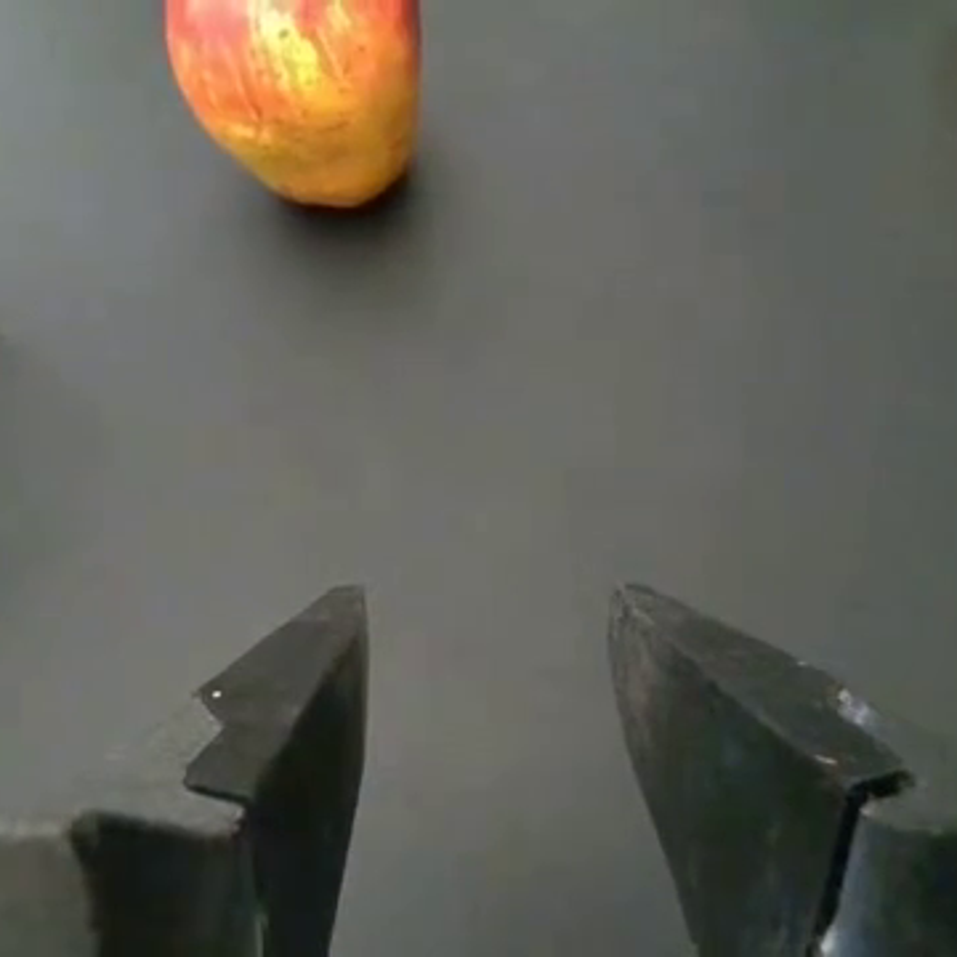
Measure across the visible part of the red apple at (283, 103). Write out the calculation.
Real size: about 6.8 cm
Endpoints: (187, 103), (416, 103)
Size in pixels = 416 - 187 = 229 px
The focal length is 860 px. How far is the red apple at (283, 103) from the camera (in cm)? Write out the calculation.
Depth = focal length * real size / size in pixels = 860 * 6.8 / 229 = 25.5 cm
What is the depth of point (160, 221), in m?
0.306
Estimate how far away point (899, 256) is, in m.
0.267
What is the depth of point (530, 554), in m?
0.238
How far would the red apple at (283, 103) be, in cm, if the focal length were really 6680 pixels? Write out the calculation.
Depth = focal length * real size / size in pixels = 6680 * 6.8 / 229 = 198.4 cm
